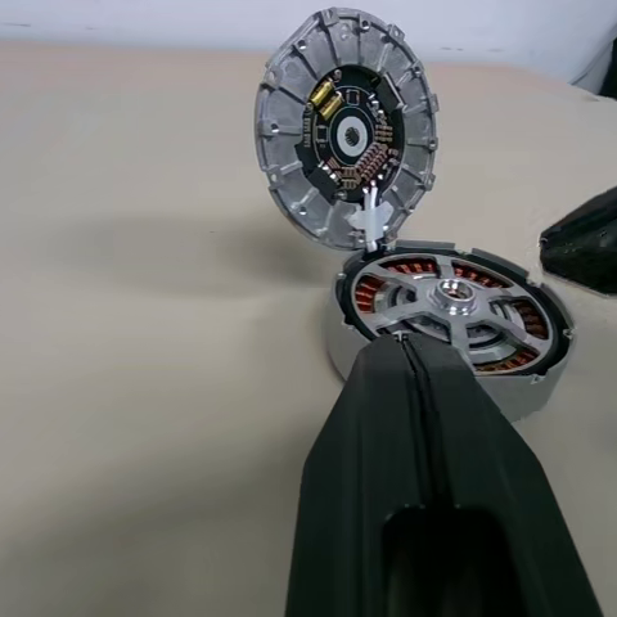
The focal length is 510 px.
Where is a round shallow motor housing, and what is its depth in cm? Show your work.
Location: (472, 301)
Edge pixels: (333, 292), (568, 355)
Span in the image = sqrt((568 - 333)^2 + (355 - 292)^2) = 243 px
Real span: about 8.5 cm
Depth = focal length * real span / span in the image = 510 * 8.5 / 243 = 17.8 cm
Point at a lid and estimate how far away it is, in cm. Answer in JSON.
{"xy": [347, 103], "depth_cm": 19.5}
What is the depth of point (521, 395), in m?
0.167
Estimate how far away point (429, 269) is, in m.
0.210
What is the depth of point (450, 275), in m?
0.203
